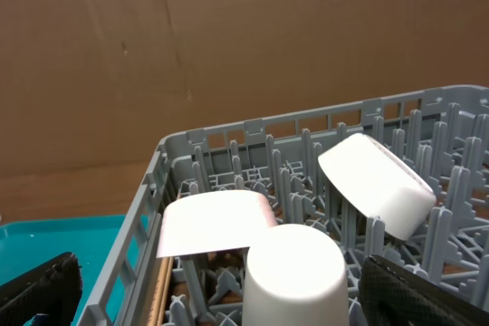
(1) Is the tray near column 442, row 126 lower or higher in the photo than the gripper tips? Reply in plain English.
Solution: In the photo, the tray near column 442, row 126 appears higher than the gripper tips.
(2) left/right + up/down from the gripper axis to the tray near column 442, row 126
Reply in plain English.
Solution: Go 307 millimetres to the right and 52 millimetres down.
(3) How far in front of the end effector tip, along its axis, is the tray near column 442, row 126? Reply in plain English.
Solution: The tray near column 442, row 126: 319 millimetres.
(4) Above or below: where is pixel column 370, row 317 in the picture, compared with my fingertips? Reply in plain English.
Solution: In the picture, pixel column 370, row 317 is below the fingertips.
